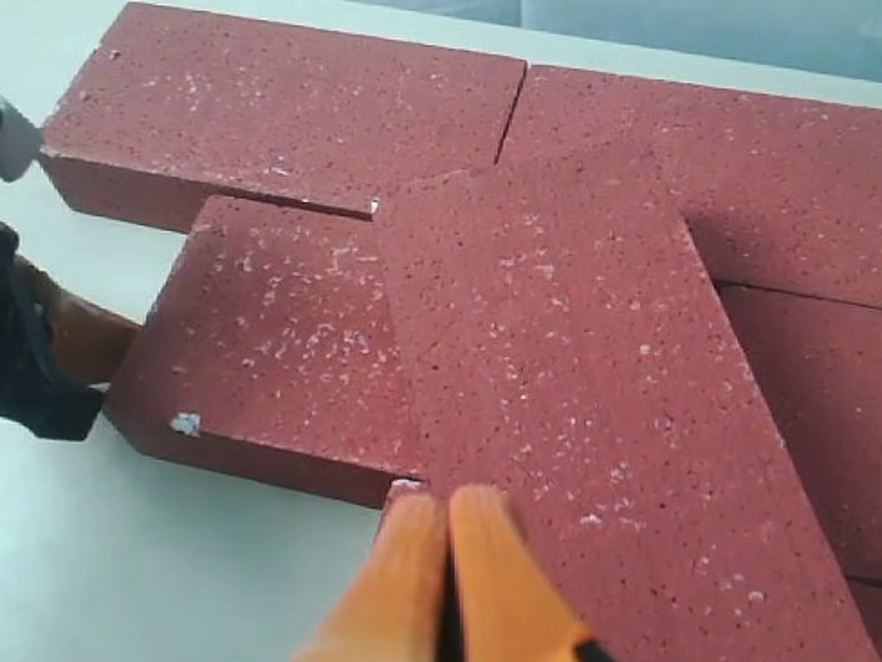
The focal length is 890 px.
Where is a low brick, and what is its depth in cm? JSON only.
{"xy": [262, 370], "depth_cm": 37.5}
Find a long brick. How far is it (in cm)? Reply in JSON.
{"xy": [578, 368], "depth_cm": 30.9}
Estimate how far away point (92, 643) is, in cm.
36.8
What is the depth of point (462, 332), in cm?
32.1
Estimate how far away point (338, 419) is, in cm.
36.0
